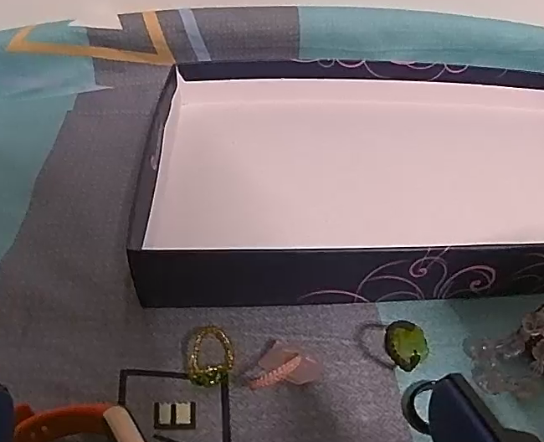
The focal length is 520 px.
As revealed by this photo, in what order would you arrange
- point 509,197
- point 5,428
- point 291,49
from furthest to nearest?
point 291,49 > point 509,197 > point 5,428

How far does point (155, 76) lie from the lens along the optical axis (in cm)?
41.0

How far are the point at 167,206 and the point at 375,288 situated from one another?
0.373ft

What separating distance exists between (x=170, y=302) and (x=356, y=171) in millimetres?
134

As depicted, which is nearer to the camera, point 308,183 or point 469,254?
point 469,254

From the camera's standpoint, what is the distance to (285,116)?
331 mm

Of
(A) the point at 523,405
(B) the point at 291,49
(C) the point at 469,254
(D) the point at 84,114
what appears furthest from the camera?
(B) the point at 291,49

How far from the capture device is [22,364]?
0.593ft

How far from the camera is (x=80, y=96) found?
0.36m

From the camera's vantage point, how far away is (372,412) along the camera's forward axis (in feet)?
0.57

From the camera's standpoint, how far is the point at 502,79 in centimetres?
34.8

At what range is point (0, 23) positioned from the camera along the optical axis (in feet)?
1.25

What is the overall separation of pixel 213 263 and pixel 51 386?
0.08 m

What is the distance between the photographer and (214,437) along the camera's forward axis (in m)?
0.16

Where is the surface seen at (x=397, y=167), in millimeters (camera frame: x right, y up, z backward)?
(73, 31, -289)

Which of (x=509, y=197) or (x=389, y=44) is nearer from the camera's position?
(x=509, y=197)

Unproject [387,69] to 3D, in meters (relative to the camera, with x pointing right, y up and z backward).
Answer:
(0.081, 0.105, -0.342)

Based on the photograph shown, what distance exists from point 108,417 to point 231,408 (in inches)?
1.85

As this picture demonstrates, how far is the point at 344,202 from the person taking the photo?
0.26 meters

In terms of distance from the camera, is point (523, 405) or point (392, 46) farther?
point (392, 46)

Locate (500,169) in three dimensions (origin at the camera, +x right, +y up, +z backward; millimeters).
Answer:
(141, 32, -294)

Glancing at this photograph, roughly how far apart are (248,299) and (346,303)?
0.136ft

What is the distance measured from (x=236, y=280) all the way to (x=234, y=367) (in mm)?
34
